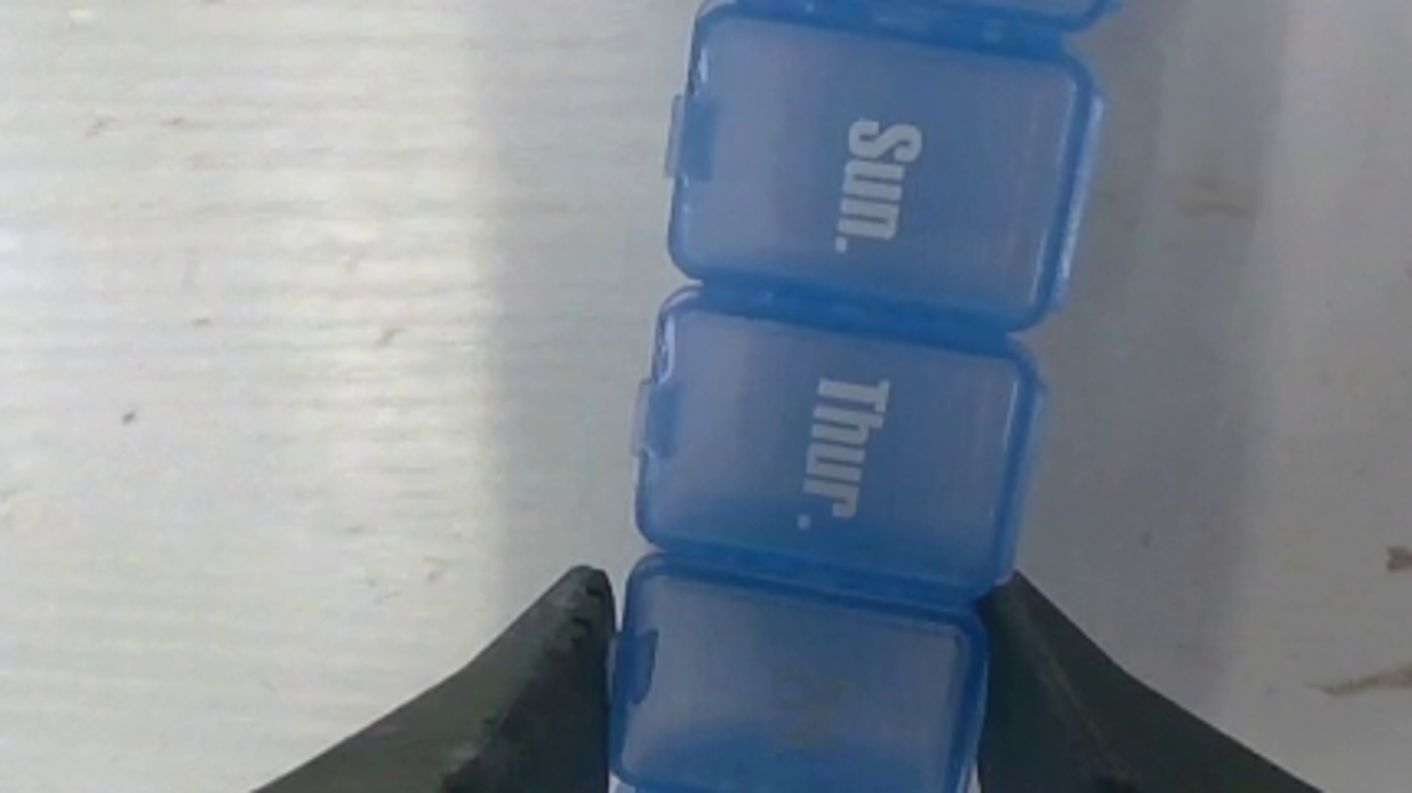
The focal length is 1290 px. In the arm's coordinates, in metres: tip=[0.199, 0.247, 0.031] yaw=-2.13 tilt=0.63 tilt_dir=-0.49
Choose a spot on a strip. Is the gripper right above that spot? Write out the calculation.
Strip: at (857, 439)
Going straight down, the gripper lands at: (799, 598)
Gap right in the image ~ 0.007 m
Gap up in the image ~ 0.023 m
Image right, in the arm's axes = (cos(yaw), sin(yaw)) = (cos(-2.13), sin(-2.13)) = (-0.531, -0.848)
Image up, in the arm's axes = (-sin(yaw), cos(yaw)) = (0.848, -0.531)
Move = gap right * image right + gap up * image up = 0.007 * (-0.531, -0.848) + 0.023 * (0.848, -0.531) = (0.016, -0.018) m
New position = tip + move = (0.199, 0.247) + (0.016, -0.018) = (0.215, 0.229) m
Length of the move = sqrt(0.016**2 + (-0.018)**2) = 0.024 m
Lined up (within 0.02 m)? 0.024 >= 0.02, so no
